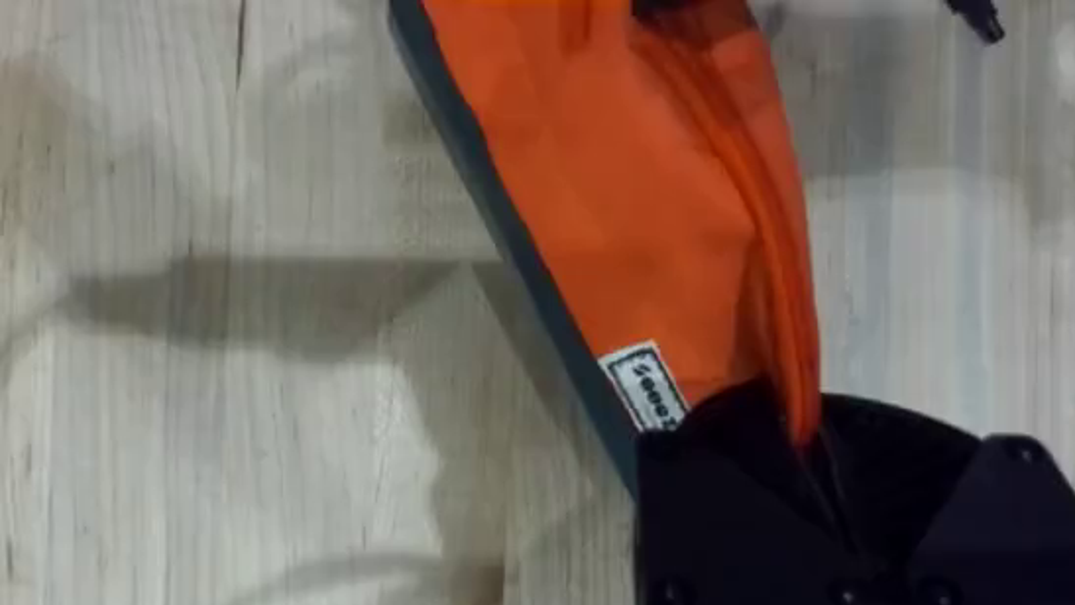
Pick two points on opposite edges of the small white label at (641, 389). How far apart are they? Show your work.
Actual size ≈ 1.6 cm
Edge pixels: (621, 400), (670, 375)
Size in the image = √((670 - 621)² + (400 - 375)²) = 55 px
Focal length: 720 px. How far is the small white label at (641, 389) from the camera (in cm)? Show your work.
Distance from the camera = focal length · actual size / size in the image = 720 · 1.6 / 55 = 20.9 cm
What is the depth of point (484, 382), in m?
0.253
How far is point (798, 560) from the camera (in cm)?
13.3
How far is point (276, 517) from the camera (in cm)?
23.2
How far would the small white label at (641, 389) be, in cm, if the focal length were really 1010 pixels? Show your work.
Distance from the camera = focal length · actual size / size in the image = 1010 · 1.6 / 55 = 29.4 cm
